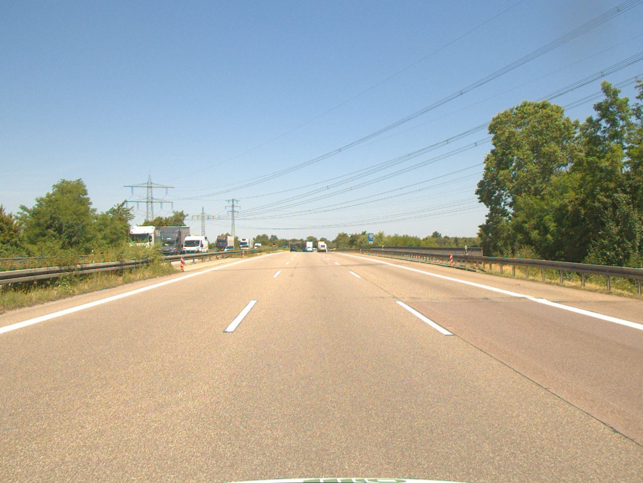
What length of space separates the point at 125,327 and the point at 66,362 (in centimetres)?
344

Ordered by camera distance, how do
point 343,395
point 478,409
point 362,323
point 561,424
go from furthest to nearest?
1. point 362,323
2. point 343,395
3. point 478,409
4. point 561,424

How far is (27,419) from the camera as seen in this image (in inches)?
220

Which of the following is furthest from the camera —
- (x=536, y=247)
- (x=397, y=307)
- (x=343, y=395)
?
(x=536, y=247)

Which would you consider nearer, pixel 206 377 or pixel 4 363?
pixel 206 377

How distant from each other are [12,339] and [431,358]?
6.52 m

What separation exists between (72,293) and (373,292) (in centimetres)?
905

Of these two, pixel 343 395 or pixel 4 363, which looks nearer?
pixel 343 395

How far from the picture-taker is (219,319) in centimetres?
1290

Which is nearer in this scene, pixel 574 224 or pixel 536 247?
pixel 574 224

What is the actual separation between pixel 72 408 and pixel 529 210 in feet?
123

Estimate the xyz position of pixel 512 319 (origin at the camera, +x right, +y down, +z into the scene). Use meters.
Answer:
(3.86, 1.51, 13.15)

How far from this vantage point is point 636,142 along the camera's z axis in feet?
107

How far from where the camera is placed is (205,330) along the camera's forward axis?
11.3 meters

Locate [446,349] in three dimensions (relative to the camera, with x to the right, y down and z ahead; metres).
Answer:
(1.83, 1.50, 9.52)

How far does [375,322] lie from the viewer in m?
12.7

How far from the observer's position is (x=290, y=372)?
793 centimetres

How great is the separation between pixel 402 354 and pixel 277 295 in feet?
33.1

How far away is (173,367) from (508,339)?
5415 millimetres

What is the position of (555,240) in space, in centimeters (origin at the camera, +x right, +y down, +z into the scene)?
(1329, -6, 3693)

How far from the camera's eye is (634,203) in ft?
99.0

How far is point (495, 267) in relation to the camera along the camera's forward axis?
3685 centimetres

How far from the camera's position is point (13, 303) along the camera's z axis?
15.1m
